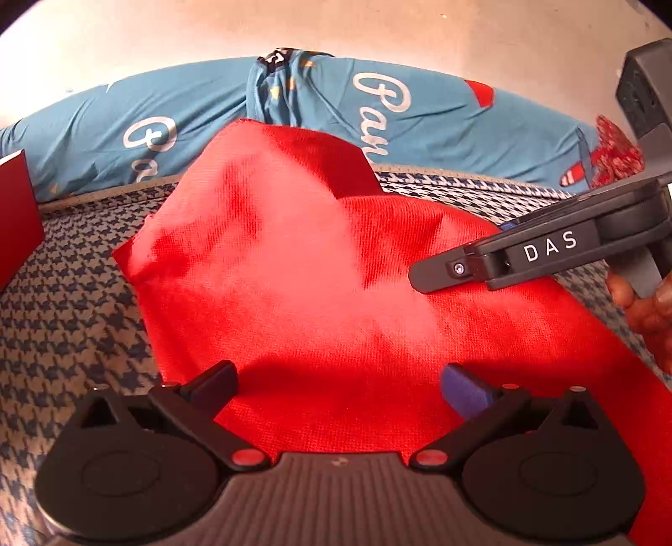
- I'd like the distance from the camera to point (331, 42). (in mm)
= 372
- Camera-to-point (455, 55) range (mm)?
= 402
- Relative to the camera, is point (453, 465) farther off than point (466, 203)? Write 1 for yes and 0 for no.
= 0
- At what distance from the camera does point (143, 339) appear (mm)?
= 167
